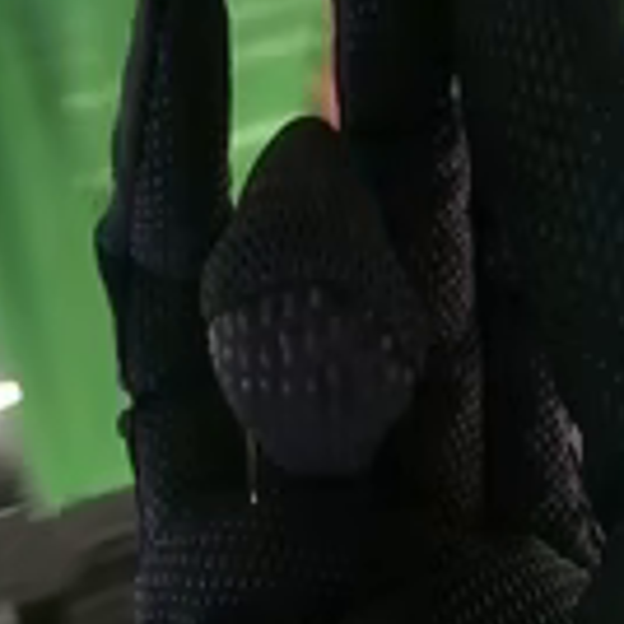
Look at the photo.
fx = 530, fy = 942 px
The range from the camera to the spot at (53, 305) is 105.7 centimetres.
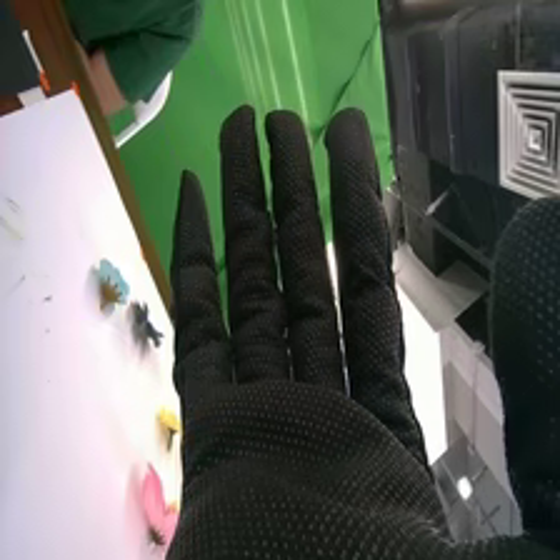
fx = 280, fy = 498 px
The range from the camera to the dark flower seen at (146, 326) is 36.4 centimetres.
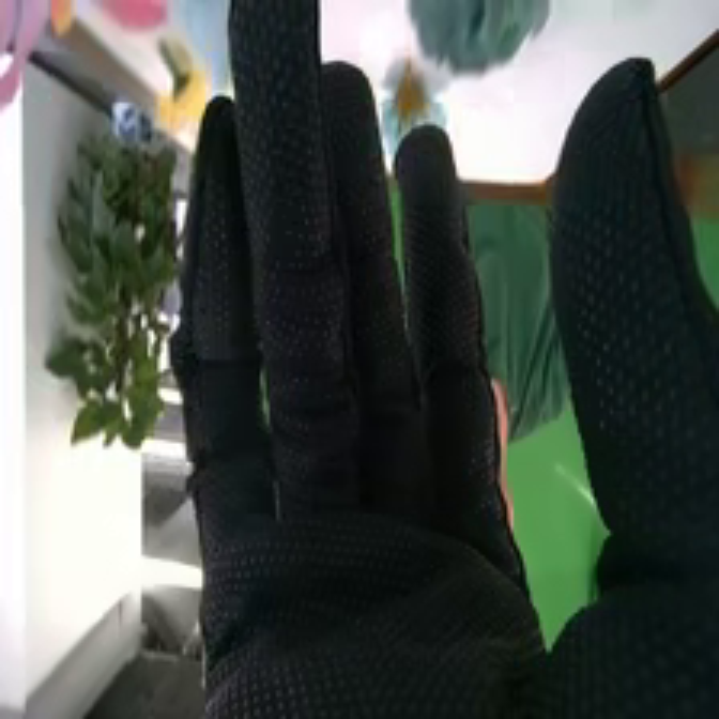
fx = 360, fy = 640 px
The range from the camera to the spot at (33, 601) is 199.7 centimetres.
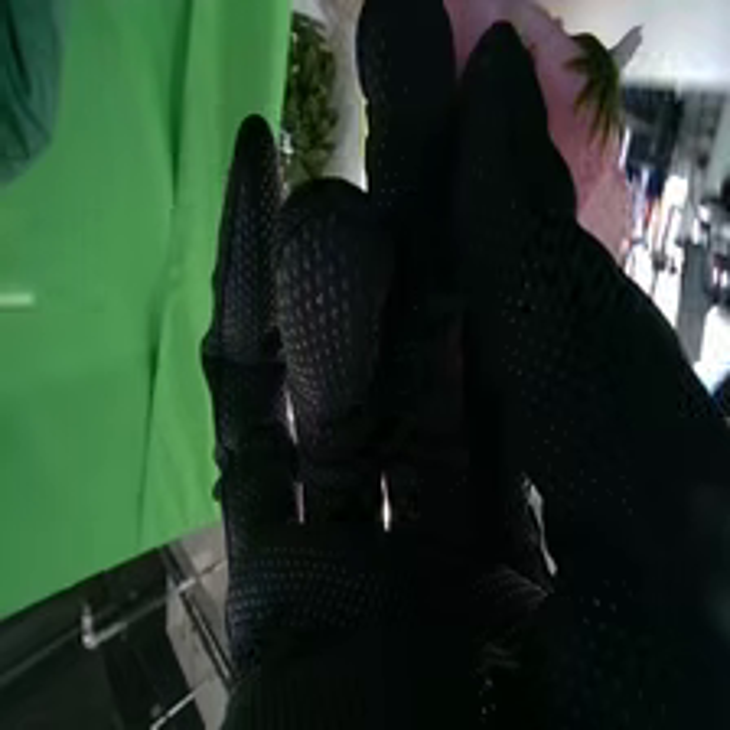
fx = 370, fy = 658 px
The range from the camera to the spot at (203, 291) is 98.0 centimetres.
